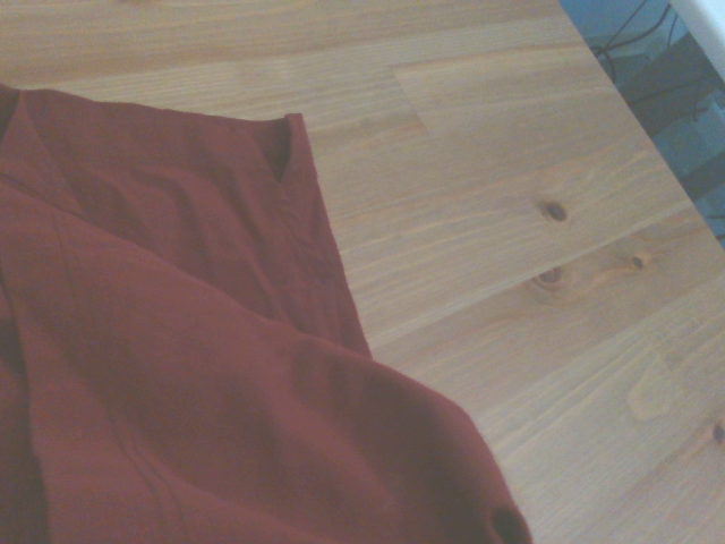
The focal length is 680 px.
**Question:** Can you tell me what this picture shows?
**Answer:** A dark red piece of fabric, probably a garment, lies on a pale wooden tabletop, with some cables visible beyond the table's edge.

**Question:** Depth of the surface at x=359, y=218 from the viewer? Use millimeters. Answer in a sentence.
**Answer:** Its depth is about 330mm.

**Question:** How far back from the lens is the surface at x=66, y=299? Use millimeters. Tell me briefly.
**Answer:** Roughly 242mm from the viewpoint.

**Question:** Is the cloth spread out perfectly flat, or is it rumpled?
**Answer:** It is rumpled, with loose folds and creases.

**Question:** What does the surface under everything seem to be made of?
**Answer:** Light, knotty wood

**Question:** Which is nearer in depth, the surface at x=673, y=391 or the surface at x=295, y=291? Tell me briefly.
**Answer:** The surface at x=295, y=291, by the look of it.

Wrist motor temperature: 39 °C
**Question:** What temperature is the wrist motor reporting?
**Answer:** 39 °C

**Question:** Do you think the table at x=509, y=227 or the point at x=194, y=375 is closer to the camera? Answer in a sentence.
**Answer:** That would be the point at x=194, y=375.

